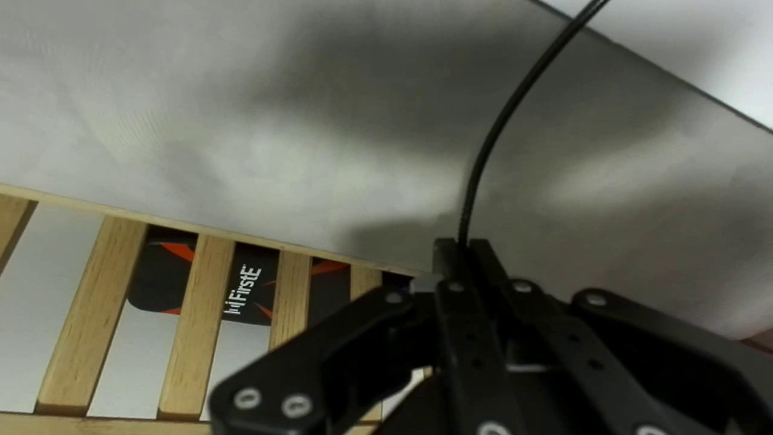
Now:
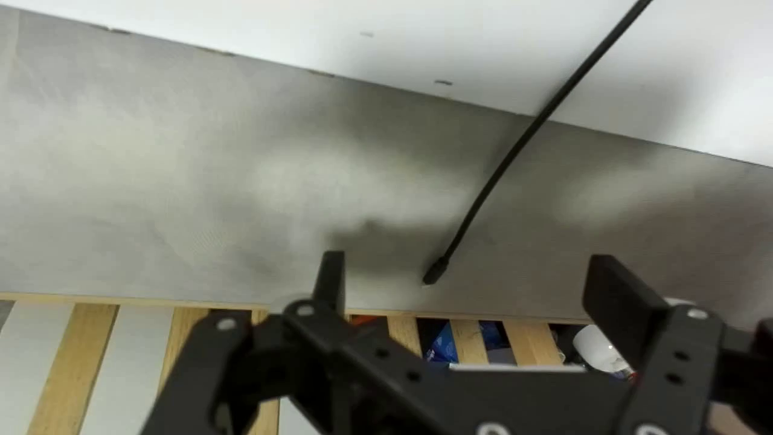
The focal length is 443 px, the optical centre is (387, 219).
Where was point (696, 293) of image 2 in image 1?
[686, 291]
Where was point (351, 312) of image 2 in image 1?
[314, 253]
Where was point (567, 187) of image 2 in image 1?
[602, 144]
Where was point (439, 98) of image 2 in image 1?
out of view
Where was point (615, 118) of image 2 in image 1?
[689, 63]
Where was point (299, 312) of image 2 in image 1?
on the gripper
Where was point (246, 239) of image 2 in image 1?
[194, 136]
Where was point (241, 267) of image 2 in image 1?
[185, 174]
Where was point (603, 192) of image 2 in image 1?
[638, 158]
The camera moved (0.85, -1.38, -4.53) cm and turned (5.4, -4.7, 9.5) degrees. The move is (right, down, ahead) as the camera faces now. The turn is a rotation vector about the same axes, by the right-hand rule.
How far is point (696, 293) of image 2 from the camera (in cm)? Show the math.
In image 1: (686, 291)
Lens distortion: small
Corrected for the turn = (686, 291) rotated by (-5.4, 4.7, -9.5) degrees = (759, 282)
Shift in x = 759 - 696 = 63 px
Pixels from centre = 759 - 387 = 372 px
Depth = (focal length × move right - pixels from centre × move ahead) / shift = (443 × 0.85 - 372 × (-4.53)) / 63 = (376.55 - (-1685.16)) / 63 = 2061.71 / 63 = 32.7 cm
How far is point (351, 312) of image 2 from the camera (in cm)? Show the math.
In image 1: (314, 253)
Lens distortion: small
Corrected for the turn = (314, 253) rotated by (-5.4, 4.7, -9.5) degrees = (360, 303)
Shift in x = 360 - 351 = 9 px, too small to triangulate
Depth by eye ≈ 27.6 cm
